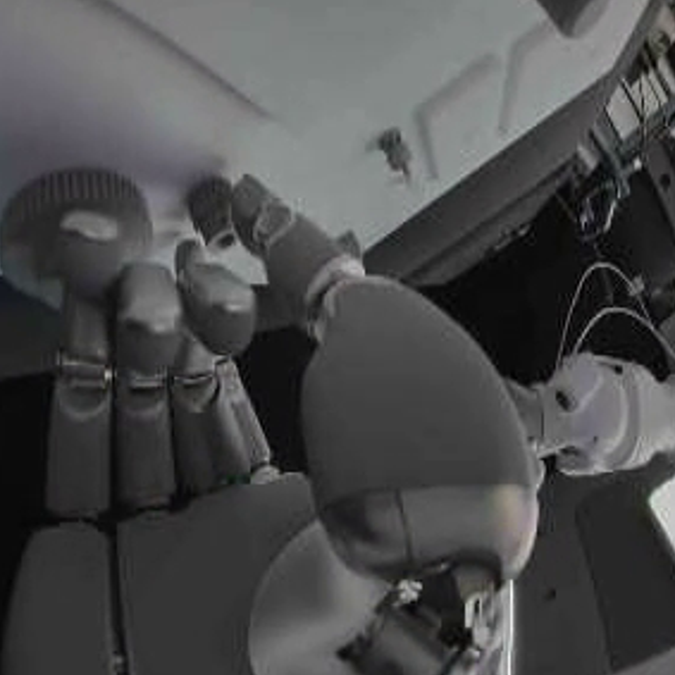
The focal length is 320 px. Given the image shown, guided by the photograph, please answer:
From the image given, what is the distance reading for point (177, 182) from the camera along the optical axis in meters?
0.11

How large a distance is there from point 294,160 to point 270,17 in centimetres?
7.8

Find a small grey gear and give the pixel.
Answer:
(63, 215)

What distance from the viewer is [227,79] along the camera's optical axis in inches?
2.67

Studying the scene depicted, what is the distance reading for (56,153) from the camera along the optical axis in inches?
2.50

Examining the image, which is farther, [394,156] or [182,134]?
[394,156]

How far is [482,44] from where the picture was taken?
121 millimetres

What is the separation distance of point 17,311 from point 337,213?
203 millimetres

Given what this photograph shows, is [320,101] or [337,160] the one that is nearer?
[320,101]

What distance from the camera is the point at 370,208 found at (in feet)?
0.81

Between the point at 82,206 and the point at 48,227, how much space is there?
1.3 cm

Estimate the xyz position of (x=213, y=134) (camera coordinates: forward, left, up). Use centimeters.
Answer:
(9.8, 4.2, 5.7)

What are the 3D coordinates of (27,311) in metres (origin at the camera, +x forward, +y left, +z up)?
(0.115, 0.157, 0.006)

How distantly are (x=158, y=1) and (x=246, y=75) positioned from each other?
0.102 ft

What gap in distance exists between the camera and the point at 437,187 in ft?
0.94

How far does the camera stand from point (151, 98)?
7.1 centimetres

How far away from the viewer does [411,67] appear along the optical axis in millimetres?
118

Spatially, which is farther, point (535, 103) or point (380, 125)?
point (535, 103)
